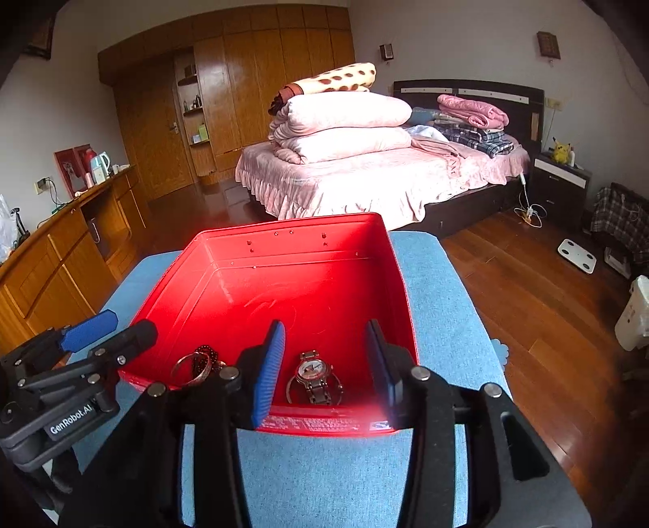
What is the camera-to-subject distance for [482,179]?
1190 mm

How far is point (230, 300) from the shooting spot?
0.30 metres

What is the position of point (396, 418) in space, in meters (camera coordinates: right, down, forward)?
(0.023, 0.048, 0.066)

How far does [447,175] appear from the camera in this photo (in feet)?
3.47

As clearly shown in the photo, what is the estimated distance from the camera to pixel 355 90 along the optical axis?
3.189ft

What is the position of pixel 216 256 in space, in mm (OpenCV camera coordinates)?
(-158, -15, 340)

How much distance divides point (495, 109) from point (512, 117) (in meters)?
0.76

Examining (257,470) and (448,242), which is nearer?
(257,470)

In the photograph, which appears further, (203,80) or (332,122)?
(203,80)

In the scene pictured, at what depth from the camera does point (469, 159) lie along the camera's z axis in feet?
3.60

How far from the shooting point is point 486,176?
1196 millimetres

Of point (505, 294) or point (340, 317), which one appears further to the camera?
point (505, 294)

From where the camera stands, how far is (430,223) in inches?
44.42

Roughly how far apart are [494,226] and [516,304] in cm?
71.7

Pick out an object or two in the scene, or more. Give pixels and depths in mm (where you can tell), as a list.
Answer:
- blue cloth-covered table [437, 292]: 271 mm
- dark wood floor [539, 284]: 883 mm
- dark bead string [205, 356]
- wooden cabinet [61, 260]
- red box [291, 232]: 316 mm
- silver bangle [191, 370]

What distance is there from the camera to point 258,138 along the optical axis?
2967mm

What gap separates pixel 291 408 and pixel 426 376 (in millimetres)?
90

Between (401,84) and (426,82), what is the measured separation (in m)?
0.41
